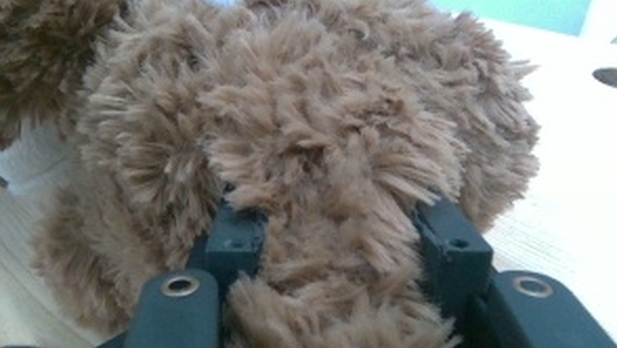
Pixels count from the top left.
**Let me know the depth of point 483,189. I need it in m. Use a full sentence.**
From where the picture was taken, point 483,189 is about 0.113m away.

**From where the camera is, is point 485,68 the more distant one compared to point 561,221?**
Nope

**How far back from the lens is point 273,281, in m? Tell me briefly.**
The picture puts point 273,281 at a depth of 0.078m.

**Estimate depth: point 275,277. I need it in m. Tell me briefly.**
The z-distance from the camera to point 275,277 is 0.078m.

